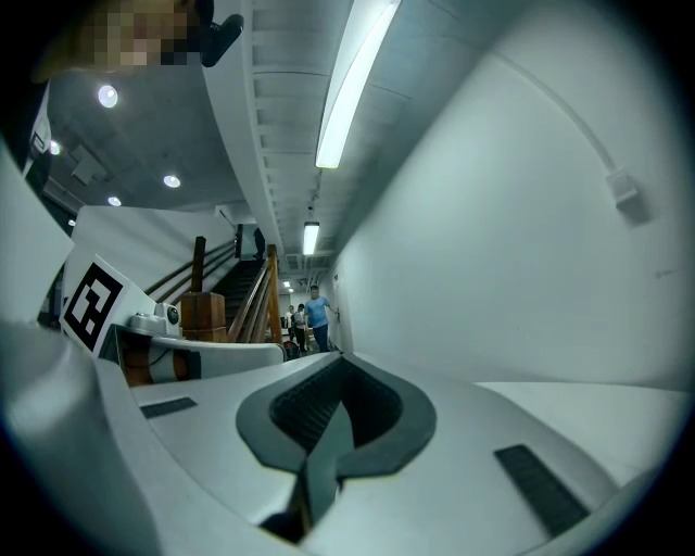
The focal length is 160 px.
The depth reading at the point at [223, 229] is 350.6 centimetres.
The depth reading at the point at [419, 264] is 106.8 centimetres.
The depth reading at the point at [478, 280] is 65.7 centimetres.
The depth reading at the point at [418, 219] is 103.3 centimetres.
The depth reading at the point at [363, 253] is 198.6 centimetres.
